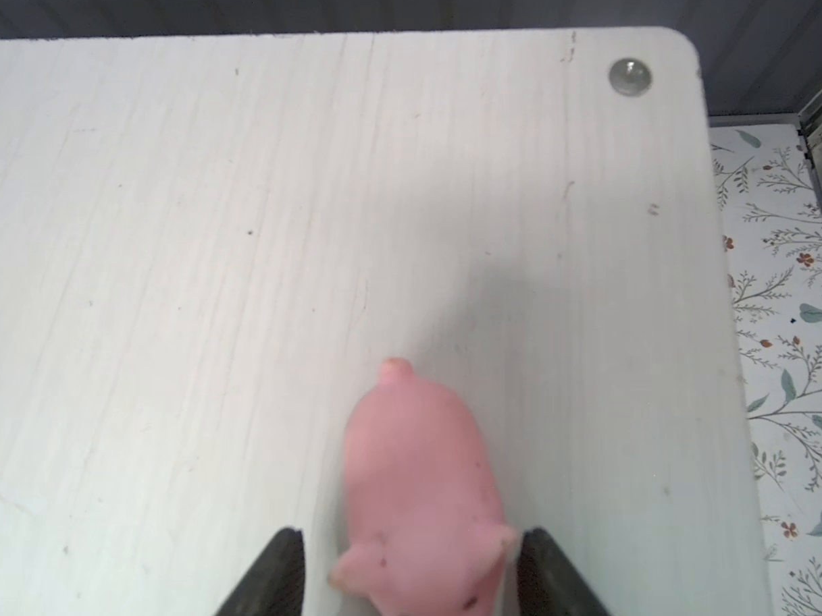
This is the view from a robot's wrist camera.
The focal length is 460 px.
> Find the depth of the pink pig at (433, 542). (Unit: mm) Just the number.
80
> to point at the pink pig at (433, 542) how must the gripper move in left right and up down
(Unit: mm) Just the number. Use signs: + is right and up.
(+5, +15)
